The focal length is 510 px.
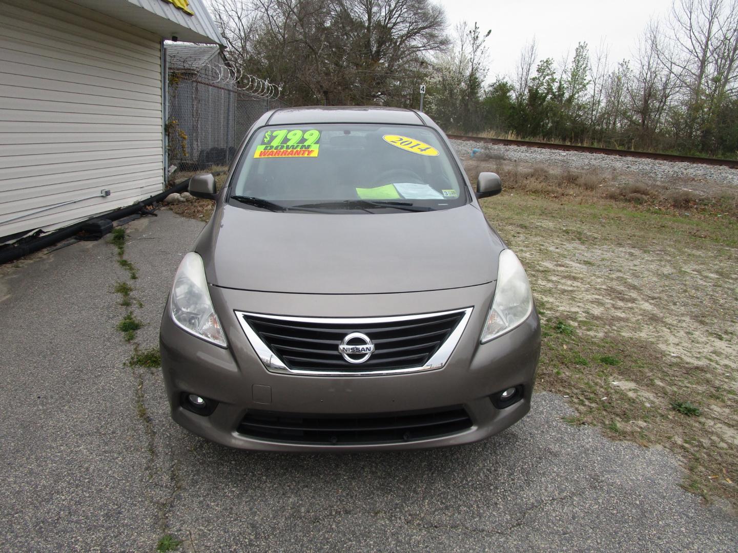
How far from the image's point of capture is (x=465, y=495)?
2.30 m

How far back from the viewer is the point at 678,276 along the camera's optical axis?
603 cm

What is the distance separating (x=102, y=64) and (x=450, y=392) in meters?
7.95

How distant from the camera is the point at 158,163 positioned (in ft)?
31.3

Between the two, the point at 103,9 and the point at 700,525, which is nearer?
the point at 700,525

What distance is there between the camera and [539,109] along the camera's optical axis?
26734mm

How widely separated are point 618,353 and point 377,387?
2584 mm

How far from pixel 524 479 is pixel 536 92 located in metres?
27.9

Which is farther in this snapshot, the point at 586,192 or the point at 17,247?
the point at 586,192

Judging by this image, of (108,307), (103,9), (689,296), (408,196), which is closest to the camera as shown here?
(408,196)

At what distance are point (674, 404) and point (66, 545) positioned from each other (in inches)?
130

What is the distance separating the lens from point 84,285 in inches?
195

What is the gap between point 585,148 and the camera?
17031 millimetres

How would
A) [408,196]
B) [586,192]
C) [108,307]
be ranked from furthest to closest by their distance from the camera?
[586,192], [108,307], [408,196]

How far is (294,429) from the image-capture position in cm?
211

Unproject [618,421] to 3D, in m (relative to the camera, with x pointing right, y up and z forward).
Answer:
(1.45, -0.84, 2.95)

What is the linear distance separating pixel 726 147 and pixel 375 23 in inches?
857

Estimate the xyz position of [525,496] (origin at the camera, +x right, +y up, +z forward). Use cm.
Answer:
(71, -100, 230)

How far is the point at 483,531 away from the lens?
6.88 feet

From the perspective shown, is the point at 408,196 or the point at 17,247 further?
the point at 17,247

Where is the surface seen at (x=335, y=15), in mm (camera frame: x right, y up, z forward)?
(-1952, 15215, 29438)

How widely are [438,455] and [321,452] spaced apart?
0.74 m

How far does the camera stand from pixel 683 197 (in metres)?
10.9
